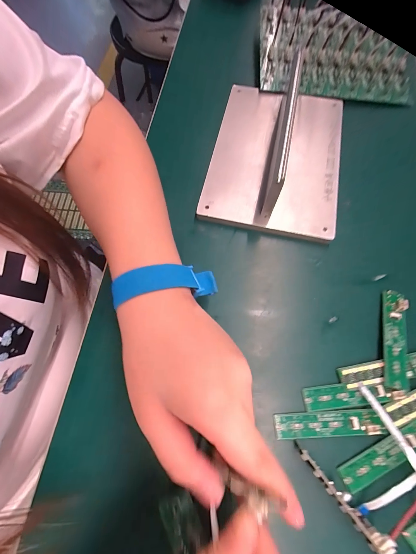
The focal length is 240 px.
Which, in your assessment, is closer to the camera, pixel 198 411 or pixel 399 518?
pixel 198 411

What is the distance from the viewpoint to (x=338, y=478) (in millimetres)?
181

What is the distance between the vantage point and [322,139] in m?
0.28

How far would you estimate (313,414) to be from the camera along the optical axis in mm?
194

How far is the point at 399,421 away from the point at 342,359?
0.06m

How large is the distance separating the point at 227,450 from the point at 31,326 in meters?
0.14

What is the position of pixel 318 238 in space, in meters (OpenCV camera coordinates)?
(0.109, -0.038, 0.241)

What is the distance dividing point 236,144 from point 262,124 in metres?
0.04

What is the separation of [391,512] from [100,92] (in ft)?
1.28

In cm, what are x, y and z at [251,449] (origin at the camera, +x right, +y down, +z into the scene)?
(2.1, 8.4, 11.9)

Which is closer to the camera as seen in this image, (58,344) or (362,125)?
(58,344)

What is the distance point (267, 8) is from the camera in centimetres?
31.6

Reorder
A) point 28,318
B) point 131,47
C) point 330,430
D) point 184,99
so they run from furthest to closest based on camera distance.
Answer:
point 131,47 → point 184,99 → point 330,430 → point 28,318

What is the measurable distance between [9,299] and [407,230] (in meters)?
0.50

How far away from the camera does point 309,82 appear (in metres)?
0.30

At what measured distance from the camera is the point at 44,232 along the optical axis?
0.17 m

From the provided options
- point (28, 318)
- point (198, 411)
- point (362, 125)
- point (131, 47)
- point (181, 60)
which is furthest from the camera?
point (131, 47)

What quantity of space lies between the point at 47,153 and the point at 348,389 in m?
0.31

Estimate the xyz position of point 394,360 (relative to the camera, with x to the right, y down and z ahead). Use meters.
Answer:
(0.153, 0.068, 0.200)

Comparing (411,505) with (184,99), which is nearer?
(411,505)

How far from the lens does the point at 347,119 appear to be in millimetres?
293

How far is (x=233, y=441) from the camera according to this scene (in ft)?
0.38

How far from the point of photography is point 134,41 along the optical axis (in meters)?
0.85
